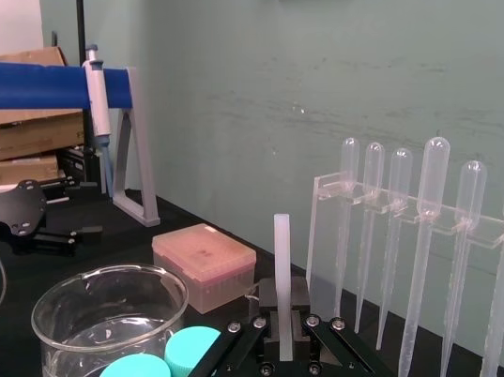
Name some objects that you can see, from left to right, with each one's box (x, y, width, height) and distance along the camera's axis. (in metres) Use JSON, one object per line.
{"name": "glass beaker", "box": [32, 264, 156, 113], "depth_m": 0.267}
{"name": "pink plastic box", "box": [152, 224, 104, 89], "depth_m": 0.419}
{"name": "teal cap", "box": [165, 326, 55, 51], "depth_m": 0.196}
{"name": "clear plastic pipette", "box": [334, 138, 25, 179], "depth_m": 0.285}
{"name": "clear plastic pipette", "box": [355, 143, 30, 190], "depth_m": 0.269}
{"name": "white micropipette", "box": [376, 148, 37, 202], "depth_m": 0.246}
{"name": "clear plastic pipette", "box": [398, 137, 52, 240], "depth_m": 0.224}
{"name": "clear plastic pipette", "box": [440, 160, 47, 217], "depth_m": 0.212}

